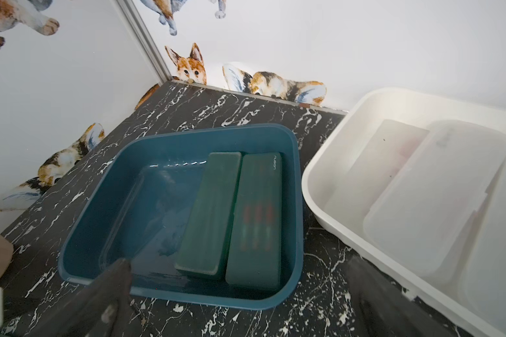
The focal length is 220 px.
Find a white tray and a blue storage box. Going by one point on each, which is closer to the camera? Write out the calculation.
White tray: pixel (417, 108), depth ≈ 33.3 cm
Blue storage box: pixel (132, 219), depth ≈ 41.1 cm
Compare the depths: 33.3 < 41.1
Closer to the camera: white tray
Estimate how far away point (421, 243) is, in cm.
22.9
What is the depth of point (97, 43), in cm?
59.5
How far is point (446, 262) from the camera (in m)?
0.217
